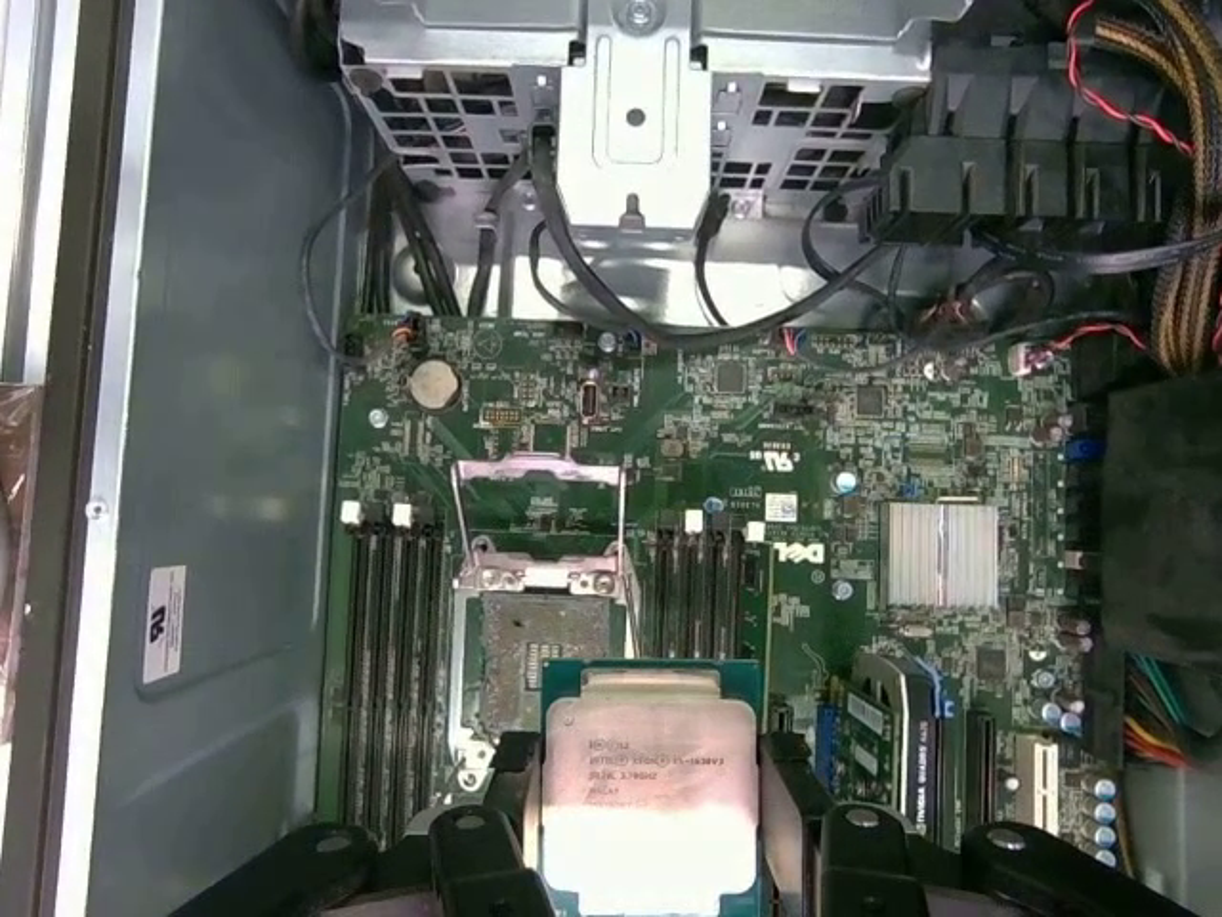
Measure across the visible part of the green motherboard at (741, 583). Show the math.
True size ≈ 30.0 cm
Edge pixels: (330, 576), (1062, 589)
Size in pixels = √((1062 − 330)² + (589 − 576)²) = 732 px
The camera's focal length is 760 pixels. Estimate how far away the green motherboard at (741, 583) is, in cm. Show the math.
Distance = focal length × true size ÷ size in pixels = 760 × 30.0 ÷ 732 = 31.1 cm
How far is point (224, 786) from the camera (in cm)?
24.1
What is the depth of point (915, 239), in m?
0.27
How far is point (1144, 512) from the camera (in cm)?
26.2
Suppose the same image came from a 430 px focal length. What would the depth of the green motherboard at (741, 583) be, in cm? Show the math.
Distance = focal length × true size ÷ size in pixels = 430 × 30.0 ÷ 732 = 17.6 cm
